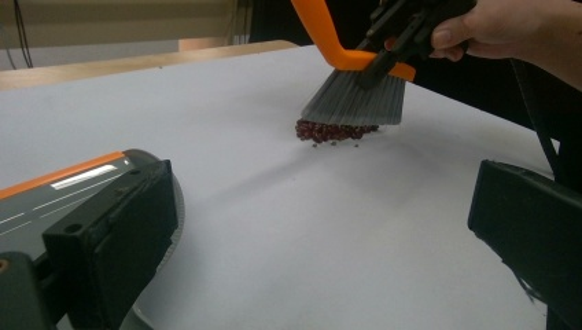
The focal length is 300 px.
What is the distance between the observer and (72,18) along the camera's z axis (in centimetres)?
121.8

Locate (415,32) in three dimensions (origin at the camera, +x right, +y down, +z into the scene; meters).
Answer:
(0.116, -0.124, 0.276)

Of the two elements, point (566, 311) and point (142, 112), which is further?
point (142, 112)

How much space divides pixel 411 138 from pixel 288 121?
16.6cm

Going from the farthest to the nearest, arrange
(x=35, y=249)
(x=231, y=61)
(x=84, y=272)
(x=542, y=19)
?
(x=231, y=61), (x=542, y=19), (x=35, y=249), (x=84, y=272)

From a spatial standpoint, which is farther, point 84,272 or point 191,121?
point 191,121

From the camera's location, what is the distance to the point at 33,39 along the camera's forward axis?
3.835 feet

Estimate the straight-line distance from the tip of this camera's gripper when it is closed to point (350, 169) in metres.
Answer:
0.21

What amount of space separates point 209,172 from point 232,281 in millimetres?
110

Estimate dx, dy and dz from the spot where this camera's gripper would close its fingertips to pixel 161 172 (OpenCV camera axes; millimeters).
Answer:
(-45, 0, -32)

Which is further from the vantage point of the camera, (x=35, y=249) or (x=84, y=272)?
(x=35, y=249)

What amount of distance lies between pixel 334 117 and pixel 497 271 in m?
0.20

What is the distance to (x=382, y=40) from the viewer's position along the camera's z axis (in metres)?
0.32

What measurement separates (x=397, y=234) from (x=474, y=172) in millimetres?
176

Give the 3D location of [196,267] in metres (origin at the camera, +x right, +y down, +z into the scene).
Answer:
(-0.060, 0.066, 0.191)

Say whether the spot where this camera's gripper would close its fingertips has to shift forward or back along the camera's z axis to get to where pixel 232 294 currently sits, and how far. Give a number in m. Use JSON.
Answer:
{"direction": "forward", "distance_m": 0.069}

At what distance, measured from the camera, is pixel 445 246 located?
246 mm

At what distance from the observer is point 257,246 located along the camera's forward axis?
0.696 feet

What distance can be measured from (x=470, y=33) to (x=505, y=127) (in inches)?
11.95

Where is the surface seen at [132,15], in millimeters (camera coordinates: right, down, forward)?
(-734, -690, 1368)

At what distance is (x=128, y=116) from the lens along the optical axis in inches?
12.44

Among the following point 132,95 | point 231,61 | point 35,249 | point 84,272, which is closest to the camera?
point 84,272

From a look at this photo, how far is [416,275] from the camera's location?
0.22 m

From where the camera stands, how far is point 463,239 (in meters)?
0.26

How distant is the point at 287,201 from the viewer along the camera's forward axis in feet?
0.84

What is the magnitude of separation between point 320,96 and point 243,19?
1718mm

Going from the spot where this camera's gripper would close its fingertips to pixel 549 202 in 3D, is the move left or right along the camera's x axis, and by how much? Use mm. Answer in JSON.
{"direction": "right", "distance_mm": 50}
